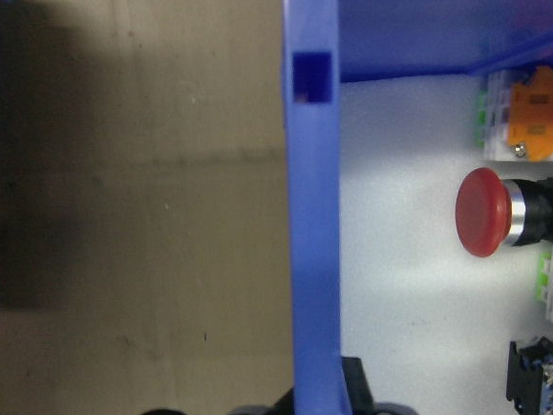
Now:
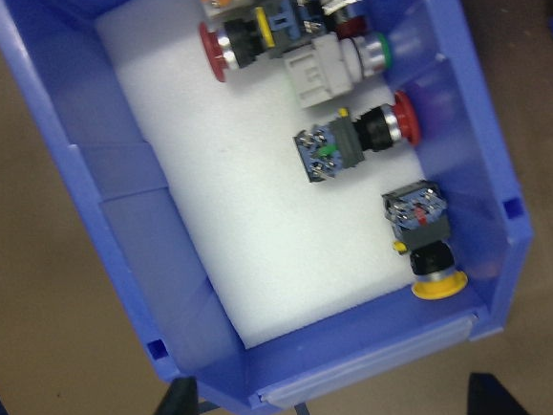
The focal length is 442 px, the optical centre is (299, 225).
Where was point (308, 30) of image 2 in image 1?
out of view
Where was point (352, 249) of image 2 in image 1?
out of view
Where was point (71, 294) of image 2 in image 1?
out of view
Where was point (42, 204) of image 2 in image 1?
out of view
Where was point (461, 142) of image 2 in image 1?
out of view
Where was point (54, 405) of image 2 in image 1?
out of view
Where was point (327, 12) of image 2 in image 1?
out of view
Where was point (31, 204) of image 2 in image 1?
out of view
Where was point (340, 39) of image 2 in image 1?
out of view
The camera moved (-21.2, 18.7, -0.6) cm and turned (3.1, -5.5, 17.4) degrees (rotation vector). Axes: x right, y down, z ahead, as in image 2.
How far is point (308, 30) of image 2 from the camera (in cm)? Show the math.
Same point in image 1: out of view, so can't triangulate
Estimated depth ≈ 27.3 cm
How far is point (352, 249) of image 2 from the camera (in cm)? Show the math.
Same point in image 1: out of view, so can't triangulate
Estimated depth ≈ 33.8 cm
